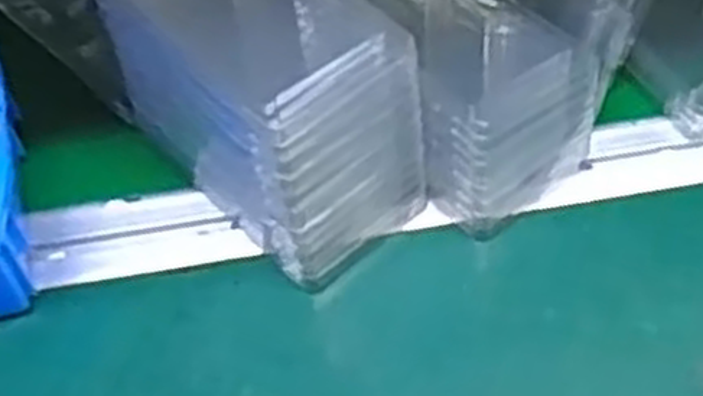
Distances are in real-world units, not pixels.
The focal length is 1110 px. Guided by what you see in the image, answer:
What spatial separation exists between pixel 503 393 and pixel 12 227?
233 millimetres

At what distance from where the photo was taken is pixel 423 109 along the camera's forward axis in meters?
0.492

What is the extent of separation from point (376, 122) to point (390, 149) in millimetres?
22

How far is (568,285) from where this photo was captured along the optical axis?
507mm

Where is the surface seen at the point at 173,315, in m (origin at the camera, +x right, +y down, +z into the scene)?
(-0.077, 0.053, 0.512)

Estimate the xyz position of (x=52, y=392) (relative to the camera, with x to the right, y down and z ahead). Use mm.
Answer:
(-125, 84, 499)

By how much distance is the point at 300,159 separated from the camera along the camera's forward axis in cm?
45.3

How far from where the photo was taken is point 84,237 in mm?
551

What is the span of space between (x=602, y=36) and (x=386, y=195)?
0.412 feet

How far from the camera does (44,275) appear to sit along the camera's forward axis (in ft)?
1.780

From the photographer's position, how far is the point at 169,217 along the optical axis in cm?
55.1

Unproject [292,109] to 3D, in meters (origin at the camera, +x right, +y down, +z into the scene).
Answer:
(-0.022, -0.034, 0.444)

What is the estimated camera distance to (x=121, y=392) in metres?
0.493

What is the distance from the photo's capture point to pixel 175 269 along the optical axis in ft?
1.747

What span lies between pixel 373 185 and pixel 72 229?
0.149 m

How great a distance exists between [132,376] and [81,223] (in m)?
0.092

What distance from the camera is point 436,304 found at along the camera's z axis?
1.665 ft

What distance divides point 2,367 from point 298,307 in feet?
0.416
